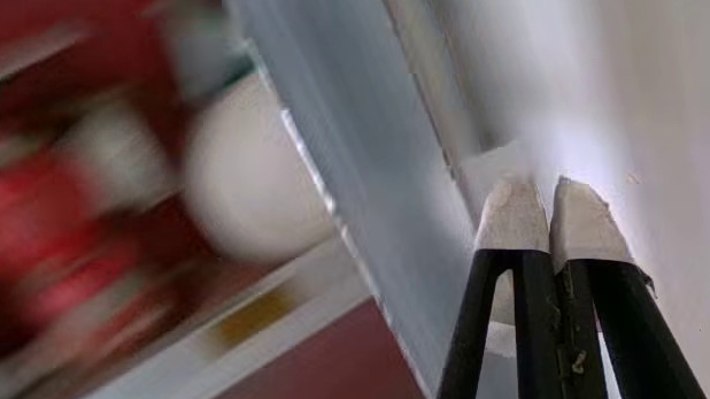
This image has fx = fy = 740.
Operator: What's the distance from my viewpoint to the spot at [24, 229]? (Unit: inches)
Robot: 27.0in
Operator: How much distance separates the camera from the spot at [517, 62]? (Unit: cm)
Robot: 70.7cm
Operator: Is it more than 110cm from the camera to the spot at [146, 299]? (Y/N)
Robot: N
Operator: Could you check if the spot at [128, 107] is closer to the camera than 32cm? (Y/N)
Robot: N
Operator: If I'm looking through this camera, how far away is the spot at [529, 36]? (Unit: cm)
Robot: 66.5cm
